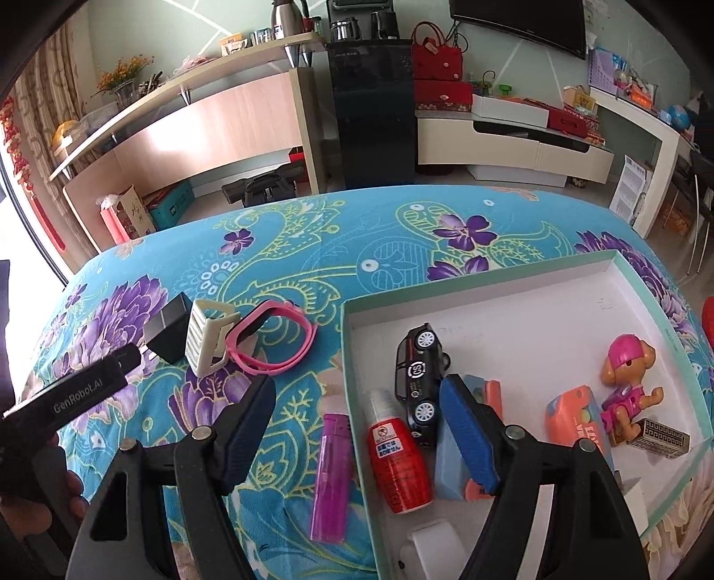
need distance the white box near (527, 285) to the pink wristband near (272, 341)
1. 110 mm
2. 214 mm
2.
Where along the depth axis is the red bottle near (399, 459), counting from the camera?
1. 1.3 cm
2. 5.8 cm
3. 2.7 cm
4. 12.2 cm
4.
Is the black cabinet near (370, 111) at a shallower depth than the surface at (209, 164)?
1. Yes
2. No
1.
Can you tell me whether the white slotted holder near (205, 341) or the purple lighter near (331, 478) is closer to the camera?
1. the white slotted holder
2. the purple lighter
2.
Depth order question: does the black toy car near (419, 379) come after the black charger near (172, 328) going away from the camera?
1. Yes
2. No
2.
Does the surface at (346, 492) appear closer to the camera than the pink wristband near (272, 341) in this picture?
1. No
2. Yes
2.
